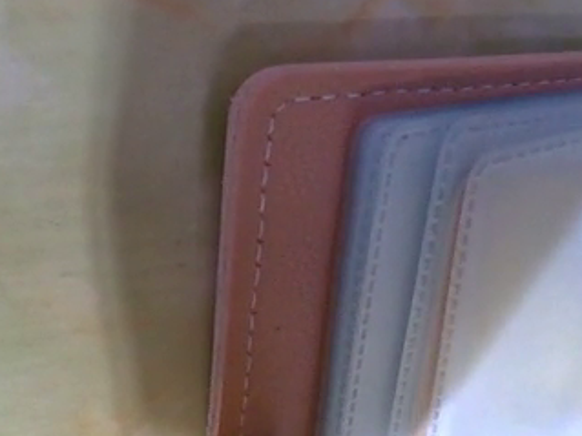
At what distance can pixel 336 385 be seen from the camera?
89mm

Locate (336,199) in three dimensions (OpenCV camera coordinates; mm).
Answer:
(5, -2, 80)

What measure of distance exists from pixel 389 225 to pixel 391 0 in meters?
0.025

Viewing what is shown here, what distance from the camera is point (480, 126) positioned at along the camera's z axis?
83 mm

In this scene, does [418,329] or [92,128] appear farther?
[418,329]

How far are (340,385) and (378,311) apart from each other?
11 millimetres

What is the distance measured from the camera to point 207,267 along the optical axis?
0.079 metres

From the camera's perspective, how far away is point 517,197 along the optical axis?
0.296 ft

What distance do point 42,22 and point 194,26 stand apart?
0.014 m

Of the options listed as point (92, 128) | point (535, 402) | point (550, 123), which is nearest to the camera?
point (92, 128)

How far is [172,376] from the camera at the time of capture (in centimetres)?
8.3

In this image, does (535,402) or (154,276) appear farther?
(535,402)

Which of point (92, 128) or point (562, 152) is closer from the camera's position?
point (92, 128)

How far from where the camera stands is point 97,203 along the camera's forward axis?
69 mm

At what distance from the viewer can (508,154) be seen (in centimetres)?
8.7

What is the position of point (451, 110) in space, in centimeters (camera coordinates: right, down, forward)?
(1.8, -1.2, 8.2)

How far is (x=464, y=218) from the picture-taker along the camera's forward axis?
87 mm

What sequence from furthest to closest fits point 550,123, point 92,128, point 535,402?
point 535,402 > point 550,123 > point 92,128

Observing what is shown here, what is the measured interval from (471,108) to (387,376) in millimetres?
35

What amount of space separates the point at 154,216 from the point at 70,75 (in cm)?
1.7

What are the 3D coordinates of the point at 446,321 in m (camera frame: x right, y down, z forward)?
(0.020, 0.013, 0.092)

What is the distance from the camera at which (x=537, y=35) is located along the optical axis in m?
0.092

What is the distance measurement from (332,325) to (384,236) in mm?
13
